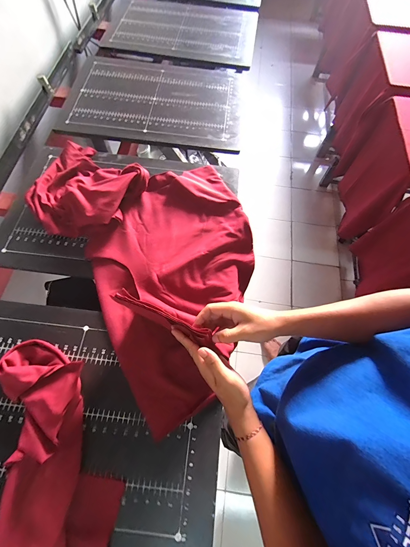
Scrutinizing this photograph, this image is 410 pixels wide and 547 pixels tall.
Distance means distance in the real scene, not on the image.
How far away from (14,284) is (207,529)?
2.295ft

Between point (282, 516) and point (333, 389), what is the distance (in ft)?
0.55

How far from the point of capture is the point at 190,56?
1.03 m

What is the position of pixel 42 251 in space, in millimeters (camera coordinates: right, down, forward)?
(-405, -55, 622)

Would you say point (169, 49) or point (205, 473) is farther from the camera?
point (169, 49)

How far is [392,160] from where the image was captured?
918 millimetres

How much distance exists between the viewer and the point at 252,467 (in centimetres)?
35.2

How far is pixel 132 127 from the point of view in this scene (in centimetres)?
83.0

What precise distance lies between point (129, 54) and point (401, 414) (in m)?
1.41

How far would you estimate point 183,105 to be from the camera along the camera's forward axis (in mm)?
890

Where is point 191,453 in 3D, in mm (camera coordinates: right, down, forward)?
(-25, 336, 467)

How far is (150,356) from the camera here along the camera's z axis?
0.52m

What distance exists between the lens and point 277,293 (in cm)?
159.2

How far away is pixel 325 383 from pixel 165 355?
0.986 feet

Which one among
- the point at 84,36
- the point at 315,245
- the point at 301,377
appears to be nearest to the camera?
the point at 301,377

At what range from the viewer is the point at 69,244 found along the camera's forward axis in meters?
0.63

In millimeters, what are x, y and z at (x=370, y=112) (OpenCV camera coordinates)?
(706, -686, 1068)

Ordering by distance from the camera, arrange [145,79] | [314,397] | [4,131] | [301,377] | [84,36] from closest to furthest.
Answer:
[314,397] < [301,377] < [4,131] < [145,79] < [84,36]

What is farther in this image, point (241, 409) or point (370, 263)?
point (370, 263)

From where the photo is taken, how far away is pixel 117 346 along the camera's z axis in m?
0.53

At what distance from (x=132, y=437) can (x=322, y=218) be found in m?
1.82

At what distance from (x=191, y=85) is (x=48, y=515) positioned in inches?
49.10

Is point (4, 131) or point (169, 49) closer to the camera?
point (4, 131)
